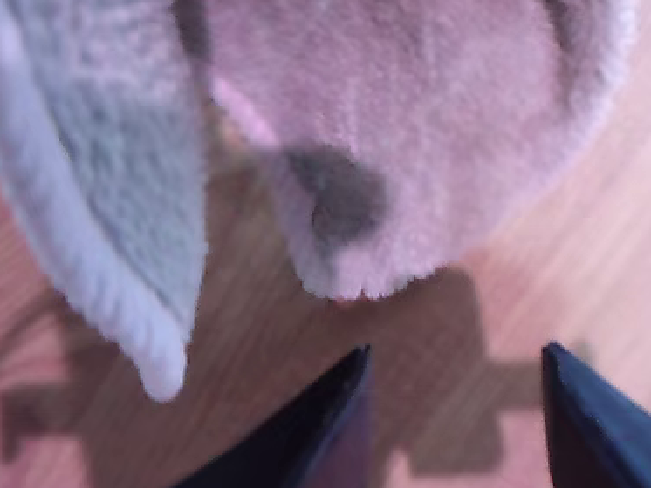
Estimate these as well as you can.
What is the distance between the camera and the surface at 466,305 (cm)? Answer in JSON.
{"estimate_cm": 26.9}

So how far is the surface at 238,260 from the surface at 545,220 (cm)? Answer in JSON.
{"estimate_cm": 10.9}

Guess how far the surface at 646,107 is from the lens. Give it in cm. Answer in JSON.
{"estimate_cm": 28.8}

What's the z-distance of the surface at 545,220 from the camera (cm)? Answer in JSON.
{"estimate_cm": 27.6}

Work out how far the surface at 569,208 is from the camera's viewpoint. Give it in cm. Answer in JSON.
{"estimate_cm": 27.8}

